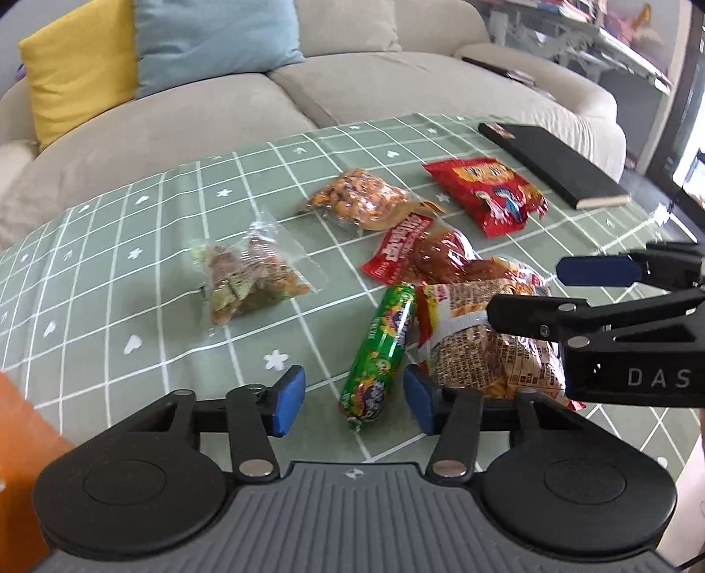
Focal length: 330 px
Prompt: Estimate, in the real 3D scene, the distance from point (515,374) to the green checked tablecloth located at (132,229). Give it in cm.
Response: 32.5 cm

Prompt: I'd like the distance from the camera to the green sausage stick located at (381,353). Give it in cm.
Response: 16.0 cm

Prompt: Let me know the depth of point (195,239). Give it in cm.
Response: 24.6 cm

